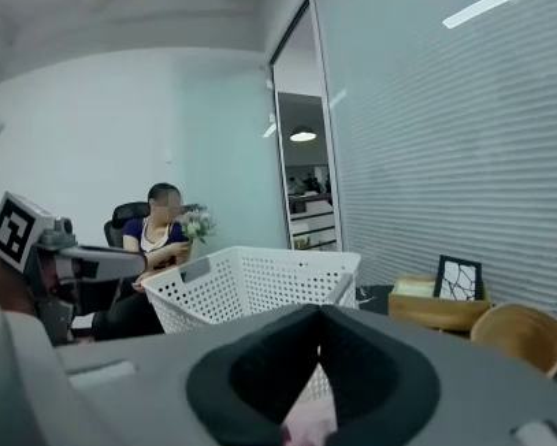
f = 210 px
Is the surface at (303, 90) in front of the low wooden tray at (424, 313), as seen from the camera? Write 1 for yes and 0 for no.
0
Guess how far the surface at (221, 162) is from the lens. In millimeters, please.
approximately 1755 mm
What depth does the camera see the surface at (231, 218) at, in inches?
approximately 72.5 in
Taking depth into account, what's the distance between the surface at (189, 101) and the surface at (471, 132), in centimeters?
approximately 197.8 cm
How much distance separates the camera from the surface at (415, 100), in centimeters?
approximately 50.0 cm
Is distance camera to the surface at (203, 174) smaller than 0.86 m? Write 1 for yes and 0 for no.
0
